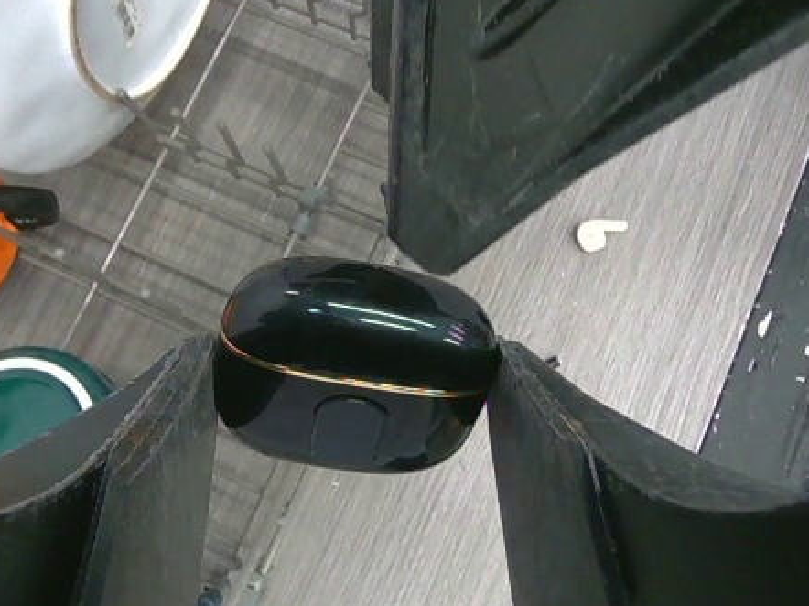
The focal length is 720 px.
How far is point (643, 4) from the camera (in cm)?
9.1
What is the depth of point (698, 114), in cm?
44.2
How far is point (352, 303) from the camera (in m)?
0.127
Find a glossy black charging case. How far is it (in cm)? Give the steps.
Location: (359, 367)
Edge pixels: (219, 343), (488, 390)
Size in the image = sqrt((488 - 219)^2 + (390 - 343)^2) = 273 px
Physical size: about 5.0 cm
Depth = focal length * physical size / size in the image = 720 * 5.0 / 273 = 13.2 cm
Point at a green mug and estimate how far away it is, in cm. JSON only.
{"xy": [13, 394], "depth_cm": 29.0}
